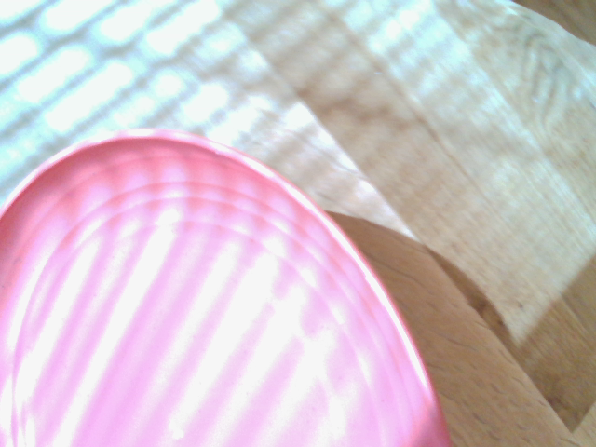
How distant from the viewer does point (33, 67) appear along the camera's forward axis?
0.250 m

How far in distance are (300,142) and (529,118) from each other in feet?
0.477

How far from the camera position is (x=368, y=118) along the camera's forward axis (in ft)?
0.994

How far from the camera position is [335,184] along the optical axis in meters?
0.295

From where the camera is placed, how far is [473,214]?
1.060ft

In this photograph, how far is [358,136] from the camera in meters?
0.301

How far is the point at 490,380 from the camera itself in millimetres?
322

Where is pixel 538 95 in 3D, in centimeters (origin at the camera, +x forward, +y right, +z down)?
(34.0, 14.3, -7.3)

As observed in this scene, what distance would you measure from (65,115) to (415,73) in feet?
0.598

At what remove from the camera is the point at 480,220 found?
0.324 m

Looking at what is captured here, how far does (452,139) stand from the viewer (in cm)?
32.0

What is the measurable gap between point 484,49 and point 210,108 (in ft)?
0.542

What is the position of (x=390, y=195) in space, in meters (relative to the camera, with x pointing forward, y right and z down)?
(0.306, 0.050, -0.013)

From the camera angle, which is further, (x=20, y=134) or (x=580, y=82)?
(x=580, y=82)

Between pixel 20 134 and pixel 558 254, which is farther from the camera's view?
pixel 558 254

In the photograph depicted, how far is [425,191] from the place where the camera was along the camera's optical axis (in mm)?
313

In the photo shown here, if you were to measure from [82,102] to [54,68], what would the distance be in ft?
0.061

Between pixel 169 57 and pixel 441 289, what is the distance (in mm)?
187

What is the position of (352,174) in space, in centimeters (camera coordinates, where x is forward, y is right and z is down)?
(29.9, 2.8, -2.3)

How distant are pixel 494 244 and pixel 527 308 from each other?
0.043 metres
